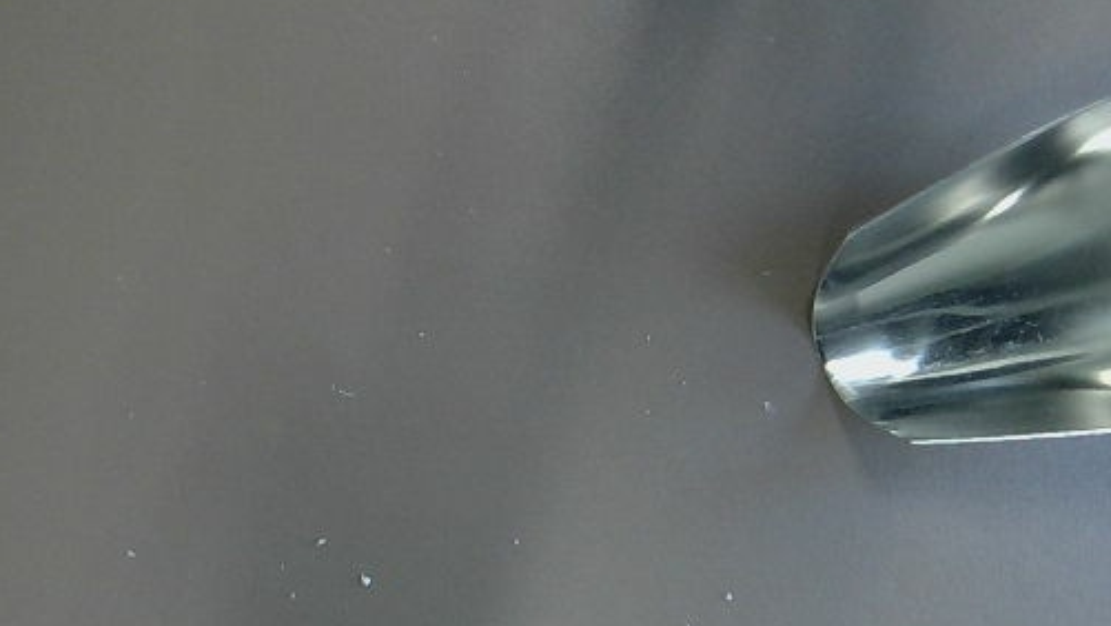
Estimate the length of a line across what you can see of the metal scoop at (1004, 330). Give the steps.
Physical size ≈ 9.0 cm
Edges: (994, 153), (1011, 439)
Size in pixels = √((1011 - 994)² + (439 - 153)²) = 287 px
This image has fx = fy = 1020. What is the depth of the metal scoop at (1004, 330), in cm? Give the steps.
Depth = focal length · physical size / size in pixels = 1020 · 9.0 / 287 = 32.0 cm
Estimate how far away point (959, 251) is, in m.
0.320
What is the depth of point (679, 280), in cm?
34.0
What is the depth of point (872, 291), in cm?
32.7
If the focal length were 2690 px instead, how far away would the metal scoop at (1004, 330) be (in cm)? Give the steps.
Depth = focal length · physical size / size in pixels = 2690 · 9.0 / 287 = 84.4 cm
